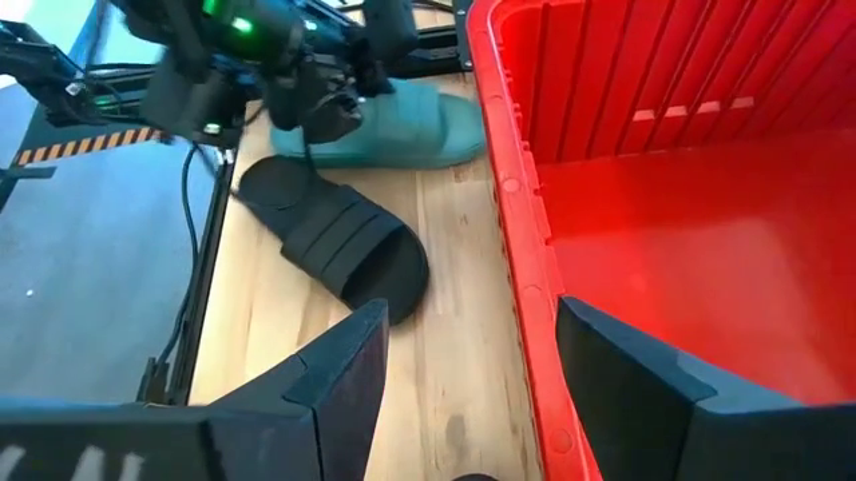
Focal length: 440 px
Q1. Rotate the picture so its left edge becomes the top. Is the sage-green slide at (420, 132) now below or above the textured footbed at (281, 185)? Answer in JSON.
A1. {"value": "below"}

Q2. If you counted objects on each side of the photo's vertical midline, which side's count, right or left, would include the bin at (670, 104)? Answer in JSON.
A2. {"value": "right"}

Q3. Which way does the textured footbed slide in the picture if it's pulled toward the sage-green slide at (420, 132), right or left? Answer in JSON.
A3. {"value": "right"}

